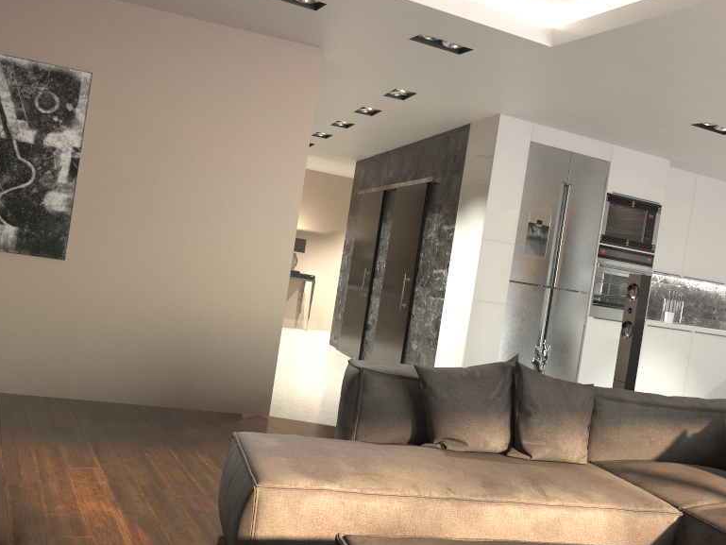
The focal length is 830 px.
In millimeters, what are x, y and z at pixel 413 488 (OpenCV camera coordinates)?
(163, 706, 2699)

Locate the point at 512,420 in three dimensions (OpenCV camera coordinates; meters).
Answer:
(0.61, 0.61, 3.35)

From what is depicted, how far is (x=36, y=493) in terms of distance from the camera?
11.2ft

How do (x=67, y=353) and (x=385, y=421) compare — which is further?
(x=67, y=353)

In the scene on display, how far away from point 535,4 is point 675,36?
0.82m

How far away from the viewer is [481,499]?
2733 mm

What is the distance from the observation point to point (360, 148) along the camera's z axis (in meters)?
10.0

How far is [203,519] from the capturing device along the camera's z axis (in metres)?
3.33

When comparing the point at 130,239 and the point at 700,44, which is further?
the point at 130,239

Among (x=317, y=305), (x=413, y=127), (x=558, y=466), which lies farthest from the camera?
(x=317, y=305)

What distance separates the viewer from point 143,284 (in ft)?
17.8

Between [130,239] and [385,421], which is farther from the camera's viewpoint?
[130,239]

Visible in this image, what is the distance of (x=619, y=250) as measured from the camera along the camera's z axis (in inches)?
290

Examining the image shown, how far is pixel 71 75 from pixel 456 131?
3.59m

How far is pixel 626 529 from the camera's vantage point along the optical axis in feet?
9.36

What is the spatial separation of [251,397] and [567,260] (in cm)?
308

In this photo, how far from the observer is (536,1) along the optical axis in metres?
4.57

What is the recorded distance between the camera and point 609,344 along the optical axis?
24.2 ft

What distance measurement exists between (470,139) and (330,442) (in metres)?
4.67

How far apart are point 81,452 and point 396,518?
2.06 m

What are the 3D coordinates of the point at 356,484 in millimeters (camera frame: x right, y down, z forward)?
(-21, 678, 2661)

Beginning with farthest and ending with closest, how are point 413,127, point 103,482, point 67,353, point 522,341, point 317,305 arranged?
point 317,305 → point 413,127 → point 522,341 → point 67,353 → point 103,482

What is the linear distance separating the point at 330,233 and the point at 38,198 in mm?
8295
